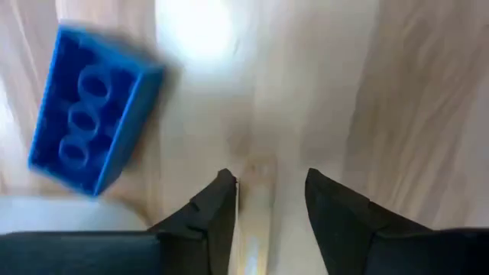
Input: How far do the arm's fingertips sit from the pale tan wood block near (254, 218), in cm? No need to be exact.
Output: 3 cm.
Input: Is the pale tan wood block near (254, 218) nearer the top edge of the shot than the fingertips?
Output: No.
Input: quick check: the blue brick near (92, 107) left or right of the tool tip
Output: Left.
